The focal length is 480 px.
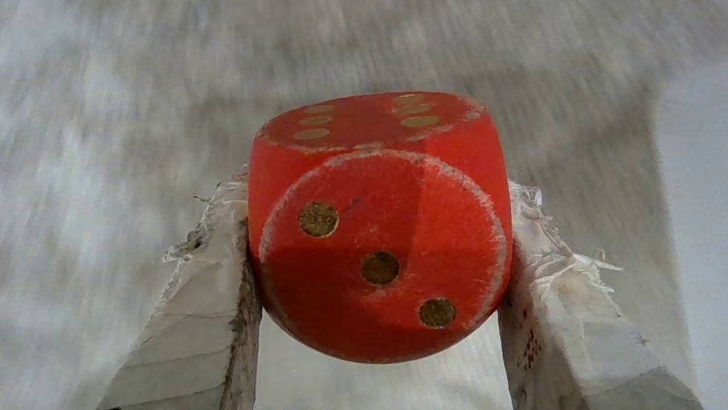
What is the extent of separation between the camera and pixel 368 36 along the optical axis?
0.132 meters

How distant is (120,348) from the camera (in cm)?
17.6

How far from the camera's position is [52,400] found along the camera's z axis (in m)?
0.188

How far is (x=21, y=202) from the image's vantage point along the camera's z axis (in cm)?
15.1

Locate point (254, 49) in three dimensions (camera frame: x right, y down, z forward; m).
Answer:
(-0.031, -0.044, 0.133)

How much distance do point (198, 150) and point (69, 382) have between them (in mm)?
118

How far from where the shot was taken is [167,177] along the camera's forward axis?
148 mm

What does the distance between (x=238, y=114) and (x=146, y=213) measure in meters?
0.048

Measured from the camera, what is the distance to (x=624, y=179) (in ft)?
0.489

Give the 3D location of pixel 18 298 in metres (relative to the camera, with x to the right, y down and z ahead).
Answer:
(-0.129, 0.035, 0.167)

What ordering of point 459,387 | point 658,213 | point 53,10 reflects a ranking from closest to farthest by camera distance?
point 53,10, point 658,213, point 459,387

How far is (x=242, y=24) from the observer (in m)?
0.130

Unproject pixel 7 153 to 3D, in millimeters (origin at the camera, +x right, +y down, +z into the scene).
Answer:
(-115, -17, 145)

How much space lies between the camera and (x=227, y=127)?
0.142m

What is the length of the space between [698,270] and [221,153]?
16.0 centimetres

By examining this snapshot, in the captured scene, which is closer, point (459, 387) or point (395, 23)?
point (395, 23)

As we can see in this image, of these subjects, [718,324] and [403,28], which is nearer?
[403,28]

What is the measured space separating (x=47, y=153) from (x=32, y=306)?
6.4 cm

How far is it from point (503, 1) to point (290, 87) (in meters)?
0.062

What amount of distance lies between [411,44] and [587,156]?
63mm

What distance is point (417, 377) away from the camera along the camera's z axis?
0.593 ft

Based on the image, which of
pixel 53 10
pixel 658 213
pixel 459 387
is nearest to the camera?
pixel 53 10

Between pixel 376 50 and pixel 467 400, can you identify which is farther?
pixel 467 400
